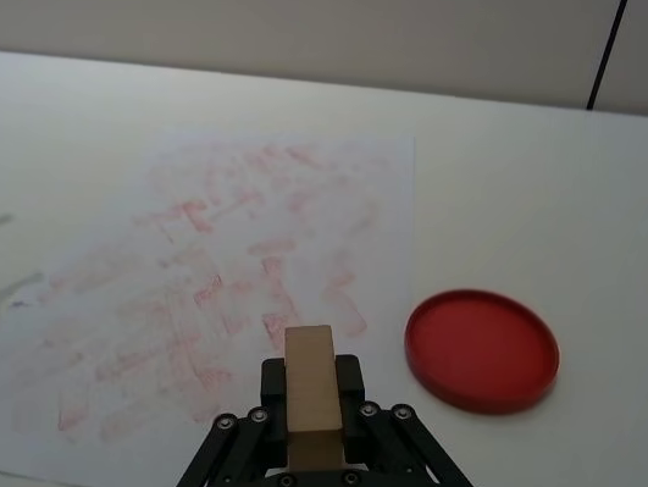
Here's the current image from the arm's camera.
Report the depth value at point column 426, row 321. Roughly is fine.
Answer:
The depth is 23cm.
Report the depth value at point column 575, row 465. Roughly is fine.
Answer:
The depth is 18cm.
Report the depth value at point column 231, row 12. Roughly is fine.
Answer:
The depth is 47cm.
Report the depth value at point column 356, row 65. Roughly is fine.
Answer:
The depth is 46cm.
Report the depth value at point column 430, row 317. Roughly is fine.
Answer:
The depth is 23cm.
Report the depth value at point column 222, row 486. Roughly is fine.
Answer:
The depth is 11cm.
